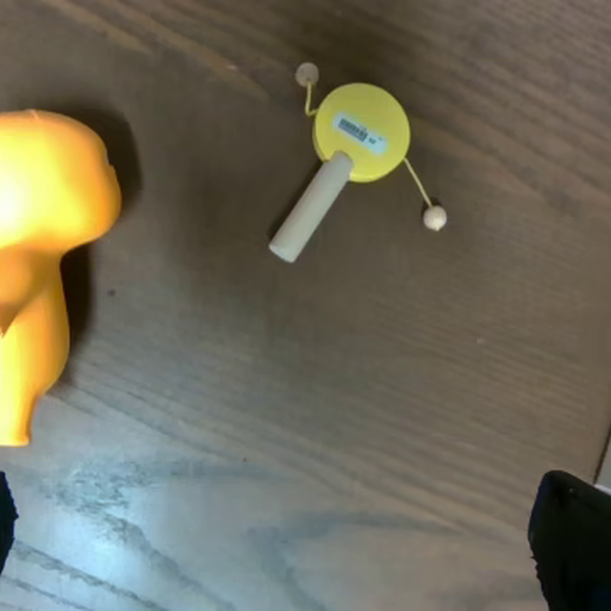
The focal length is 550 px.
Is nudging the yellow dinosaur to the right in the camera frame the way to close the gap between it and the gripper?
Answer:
Yes
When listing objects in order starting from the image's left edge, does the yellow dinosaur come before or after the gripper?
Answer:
Before
